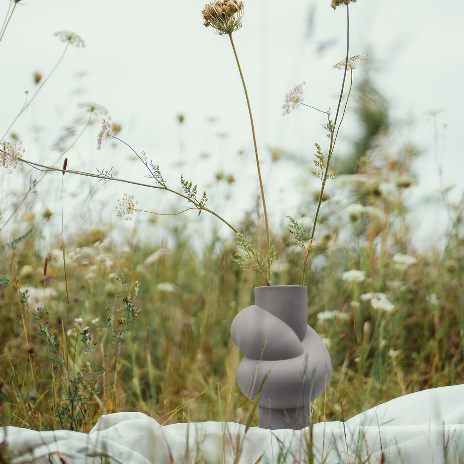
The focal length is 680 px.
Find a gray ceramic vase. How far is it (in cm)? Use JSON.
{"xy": [280, 356], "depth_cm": 93.8}
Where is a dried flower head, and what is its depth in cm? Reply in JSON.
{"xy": [223, 15], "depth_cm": 93.3}
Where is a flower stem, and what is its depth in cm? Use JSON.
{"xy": [330, 150], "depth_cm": 95.0}
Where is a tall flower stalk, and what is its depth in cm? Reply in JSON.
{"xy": [225, 25], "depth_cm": 94.0}
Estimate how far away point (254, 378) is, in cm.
92.8
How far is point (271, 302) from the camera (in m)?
0.97
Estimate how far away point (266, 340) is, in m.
0.93
